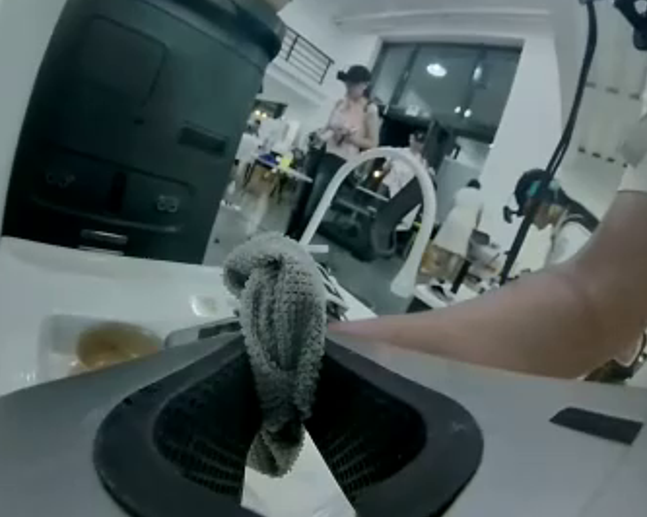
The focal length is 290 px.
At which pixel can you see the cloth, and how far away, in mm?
(280, 325), 92 mm

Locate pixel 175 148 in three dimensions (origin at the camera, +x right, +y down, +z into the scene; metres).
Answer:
(-0.303, -0.219, 0.524)

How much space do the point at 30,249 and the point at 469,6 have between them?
19.627 feet

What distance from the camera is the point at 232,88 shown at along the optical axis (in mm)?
542

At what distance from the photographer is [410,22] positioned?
4.594 m

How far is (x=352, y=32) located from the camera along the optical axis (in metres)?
5.502

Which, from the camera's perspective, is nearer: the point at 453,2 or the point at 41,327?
the point at 41,327

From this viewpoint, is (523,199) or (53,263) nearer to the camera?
(53,263)

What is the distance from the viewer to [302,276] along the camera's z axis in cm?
9.7

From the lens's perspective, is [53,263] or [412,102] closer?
[53,263]

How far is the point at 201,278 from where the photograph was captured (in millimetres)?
497

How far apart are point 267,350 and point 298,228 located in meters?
1.961

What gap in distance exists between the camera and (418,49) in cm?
498.6

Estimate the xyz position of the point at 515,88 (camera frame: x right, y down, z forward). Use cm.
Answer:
(310.5, -242.9, 375.2)

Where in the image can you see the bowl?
(111,346)

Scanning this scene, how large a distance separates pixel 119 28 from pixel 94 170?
0.274m

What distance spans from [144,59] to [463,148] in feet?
17.545

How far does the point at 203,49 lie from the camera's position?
45.1cm

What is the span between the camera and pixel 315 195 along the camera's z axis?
1.921m
